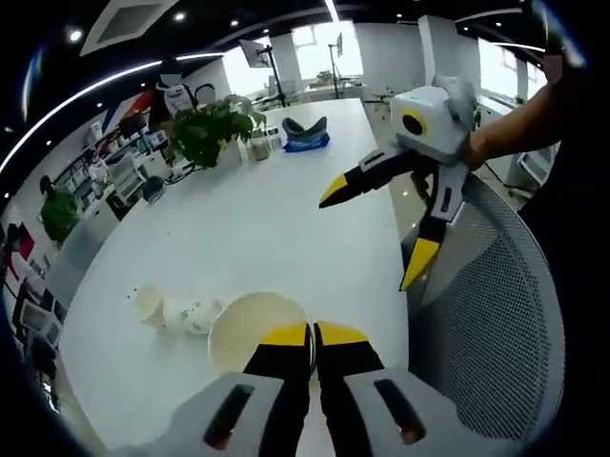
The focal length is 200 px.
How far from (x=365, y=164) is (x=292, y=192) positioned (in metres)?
0.310

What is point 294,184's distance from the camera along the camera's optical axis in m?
0.549

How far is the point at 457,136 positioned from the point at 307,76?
18.977ft

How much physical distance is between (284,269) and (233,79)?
240.78 inches

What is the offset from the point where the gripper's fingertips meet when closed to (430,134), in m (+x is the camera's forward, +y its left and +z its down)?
(0.017, -0.110, -0.133)

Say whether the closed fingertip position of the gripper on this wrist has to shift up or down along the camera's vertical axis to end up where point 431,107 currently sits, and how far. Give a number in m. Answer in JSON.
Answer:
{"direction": "up", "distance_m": 0.150}

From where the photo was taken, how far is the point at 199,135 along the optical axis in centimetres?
54.4

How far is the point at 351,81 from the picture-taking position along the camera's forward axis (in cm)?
264.5

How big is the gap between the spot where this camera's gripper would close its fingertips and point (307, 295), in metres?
0.184

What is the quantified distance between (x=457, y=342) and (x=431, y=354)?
5.0 cm

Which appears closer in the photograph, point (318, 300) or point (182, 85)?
point (318, 300)

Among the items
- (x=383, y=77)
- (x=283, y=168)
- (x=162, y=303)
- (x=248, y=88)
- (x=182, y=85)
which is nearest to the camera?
(x=162, y=303)

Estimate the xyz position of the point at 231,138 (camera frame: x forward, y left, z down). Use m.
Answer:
(0.665, 0.296, -0.338)

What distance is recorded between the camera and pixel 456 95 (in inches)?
4.18

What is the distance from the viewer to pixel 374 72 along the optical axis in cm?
382.0

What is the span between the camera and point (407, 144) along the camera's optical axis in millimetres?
188

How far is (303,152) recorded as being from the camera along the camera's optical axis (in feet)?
2.310

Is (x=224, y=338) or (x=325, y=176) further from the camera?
(x=325, y=176)

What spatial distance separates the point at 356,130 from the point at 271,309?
87.0 cm

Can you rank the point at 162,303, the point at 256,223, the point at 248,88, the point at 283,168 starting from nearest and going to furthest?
the point at 162,303 → the point at 256,223 → the point at 283,168 → the point at 248,88

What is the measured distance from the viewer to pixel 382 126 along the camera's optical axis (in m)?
3.117

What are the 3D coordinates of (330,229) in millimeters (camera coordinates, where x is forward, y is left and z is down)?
(394, -41, 4)

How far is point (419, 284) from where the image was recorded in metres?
0.293

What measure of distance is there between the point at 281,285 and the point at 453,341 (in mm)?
280

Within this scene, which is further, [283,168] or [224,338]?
[283,168]

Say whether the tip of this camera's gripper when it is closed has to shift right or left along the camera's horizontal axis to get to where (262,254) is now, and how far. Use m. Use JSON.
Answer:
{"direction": "left", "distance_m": 0.088}

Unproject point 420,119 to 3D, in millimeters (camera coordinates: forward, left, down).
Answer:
(136, -96, -94)
